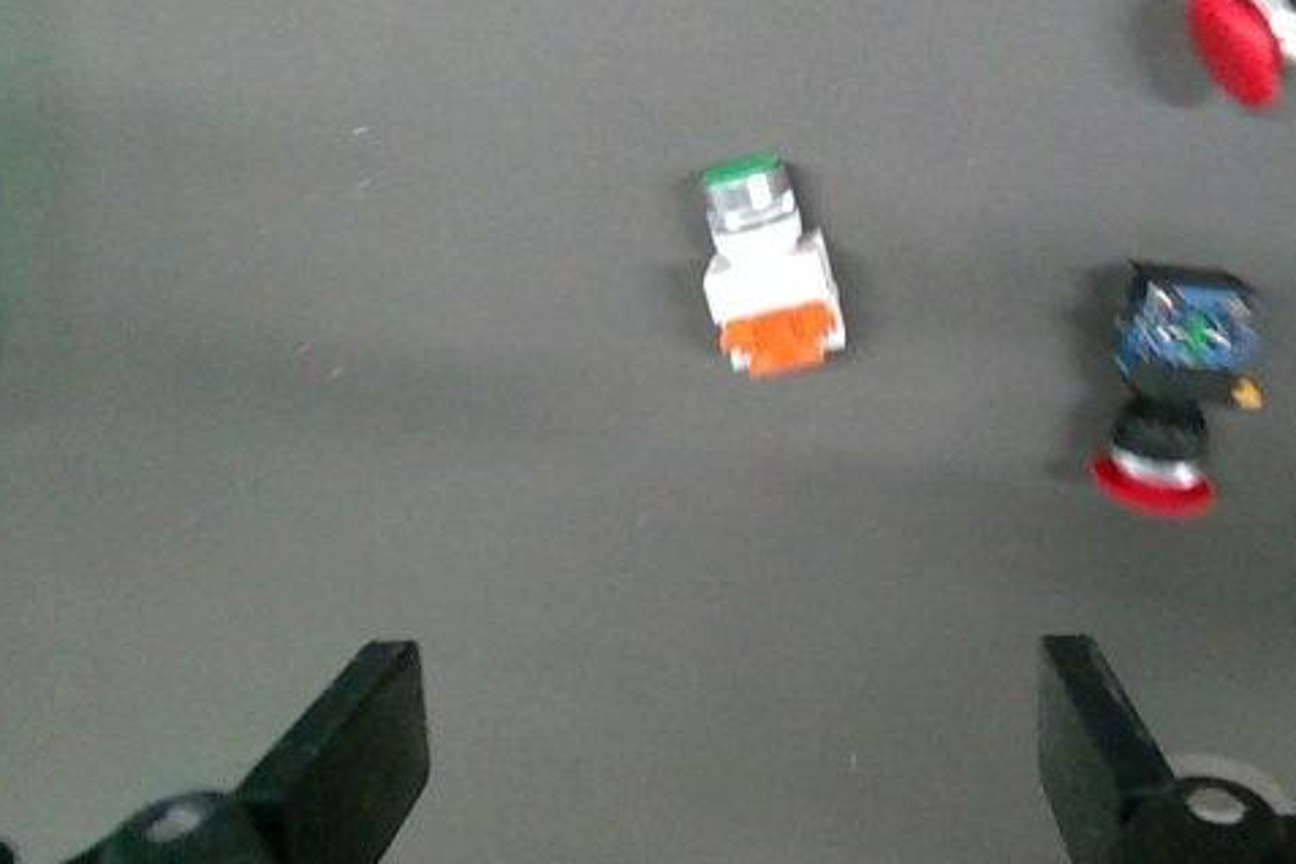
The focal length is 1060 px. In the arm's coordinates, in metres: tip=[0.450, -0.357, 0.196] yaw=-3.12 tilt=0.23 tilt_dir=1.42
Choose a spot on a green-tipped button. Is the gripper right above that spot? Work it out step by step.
Green-tipped button: pixel (770, 270)
Spot straight below the gripper: (788, 345)
Offset right in the image ≈ -0.004 m
Offset up in the image ≈ 0.024 m
Image right, in the arm's axes = (cos(yaw), sin(yaw)) = (cos(-3.12), sin(-3.12)) = (-1.000, -0.022)
Image up, in the arm's axes = (-sin(yaw), cos(yaw)) = (0.022, -1.000)
Move = offset right × image right + offset up × image up = -0.004 × (-1.000, -0.022) + 0.024 × (0.022, -1.000) = (0.005, -0.024) m
Goal = tip + move = (0.450, -0.357) + (0.005, -0.024) = (0.455, -0.381) m
Length of the move = √(0.005² + (-0.024)²) = 0.025 m
Lined up (within 0.02 m)? 0.025 ≥ 0.02, so no
